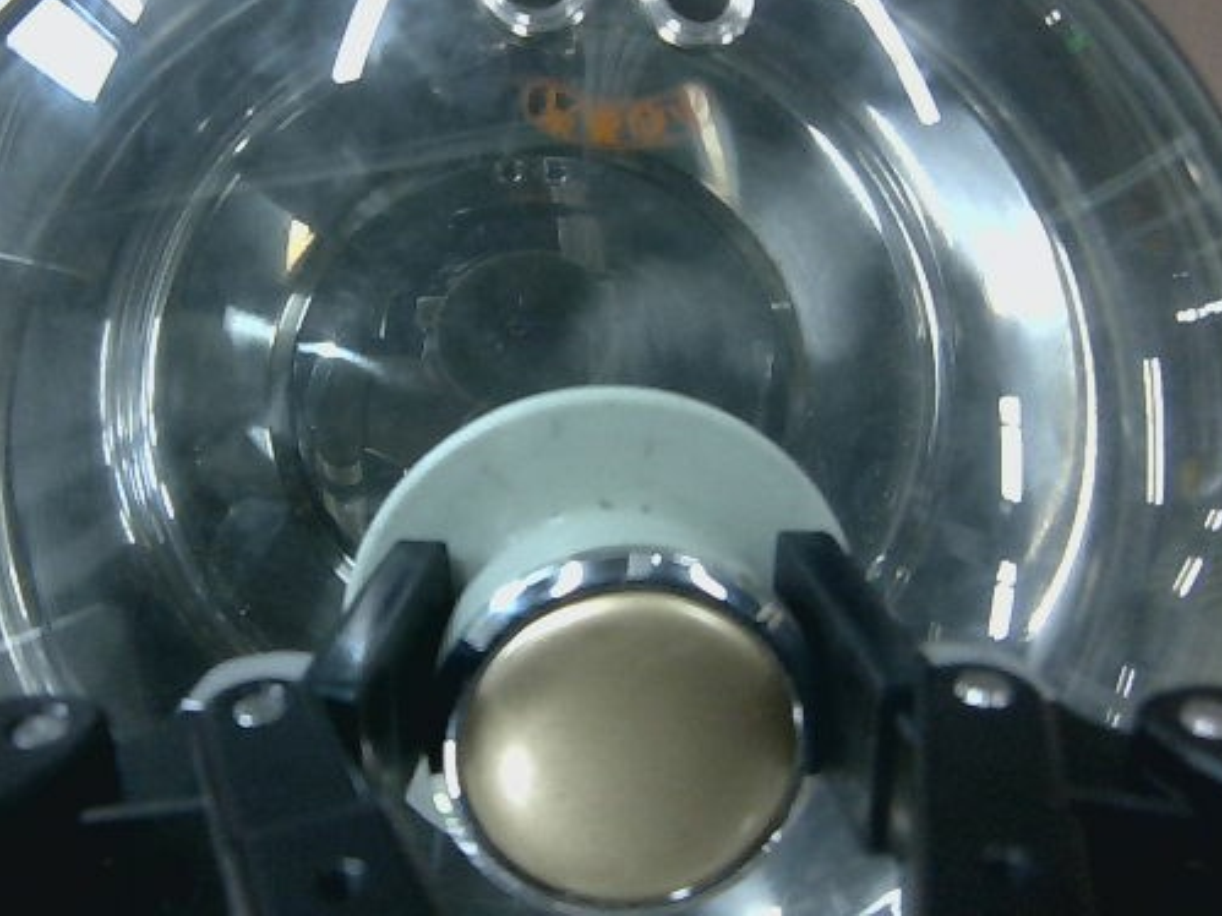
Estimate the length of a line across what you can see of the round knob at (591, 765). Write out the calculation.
Physical span ≈ 3.7 cm
Edges: (477, 829), (778, 664)
Span in the image = sqrt((778 - 477)^2 + (829 - 664)^2) = 343 px
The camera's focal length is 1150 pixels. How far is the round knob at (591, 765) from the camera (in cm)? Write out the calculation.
Depth = focal length * physical span / span in the image = 1150 * 3.7 / 343 = 12.4 cm
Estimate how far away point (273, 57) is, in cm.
18.4
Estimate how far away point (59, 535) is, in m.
0.193
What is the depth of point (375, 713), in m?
0.114
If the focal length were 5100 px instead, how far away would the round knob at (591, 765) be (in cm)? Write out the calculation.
Depth = focal length * physical span / span in the image = 5100 * 3.7 / 343 = 55.0 cm
